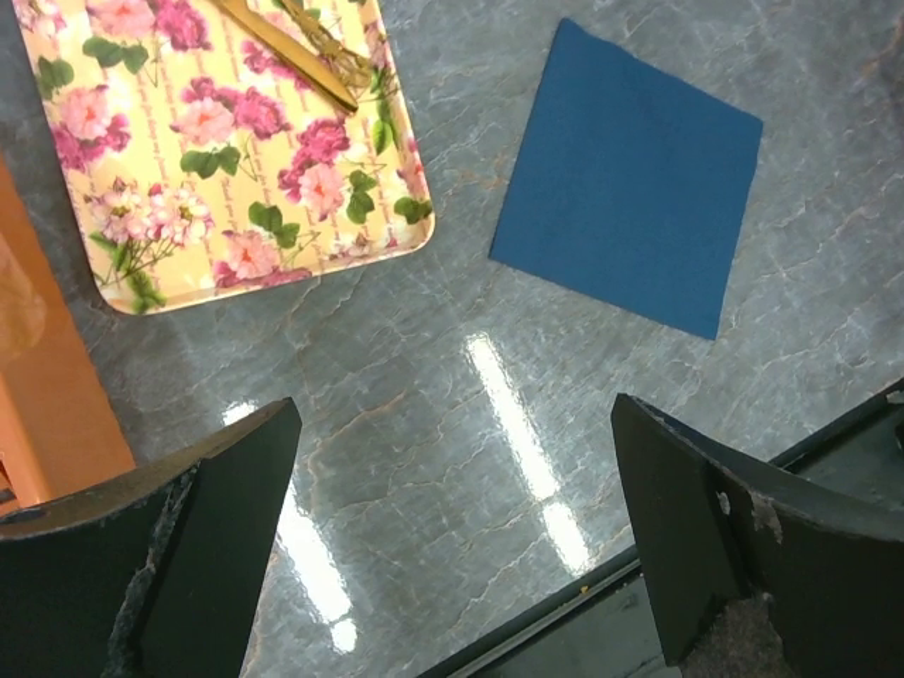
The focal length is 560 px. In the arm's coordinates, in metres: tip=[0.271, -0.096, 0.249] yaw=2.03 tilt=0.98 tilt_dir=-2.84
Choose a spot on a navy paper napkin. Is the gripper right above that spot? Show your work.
Navy paper napkin: at (626, 198)
Going straight down, the gripper lands at: (378, 395)
Error right in the image ≈ 0.194 m
Error up in the image ≈ 0.153 m
Image right, in the arm's axes = (cos(yaw), sin(yaw)) = (cos(2.03), sin(2.03)) = (-0.443, 0.896)
Image up, in the arm's axes = (-sin(yaw), cos(yaw)) = (-0.896, -0.443)
Move = error right × image right + error up × image up = 0.194 × (-0.443, 0.896) + 0.153 × (-0.896, -0.443) = (-0.223, 0.106) m
Goal = tip + move = (0.271, -0.096) + (-0.223, 0.106) = (0.048, 0.010) m
Distance to move = √((-0.223)² + 0.106²) = 0.247 m
Lined up (within 0.02 m)? 0.247 ≥ 0.02, so no
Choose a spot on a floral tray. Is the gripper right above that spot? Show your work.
Floral tray: at (218, 180)
Going straight down, the gripper lands at: (378, 395)
Error right in the image ≈ -0.106 m
Error up in the image ≈ 0.140 m
Image right, in the arm's axes = (cos(yaw), sin(yaw)) = (cos(2.03), sin(2.03)) = (-0.443, 0.896)
Image up, in the arm's axes = (-sin(yaw), cos(yaw)) = (-0.896, -0.443)
Move = error right × image right + error up × image up = -0.106 × (-0.443, 0.896) + 0.140 × (-0.896, -0.443) = (-0.078, -0.157) m
Goal = tip + move = (0.271, -0.096) + (-0.078, -0.157) = (0.193, -0.253) m
Distance to move = √((-0.078)² + (-0.157)²) = 0.175 m
Lined up (within 0.02 m)? 0.175 ≥ 0.02, so no
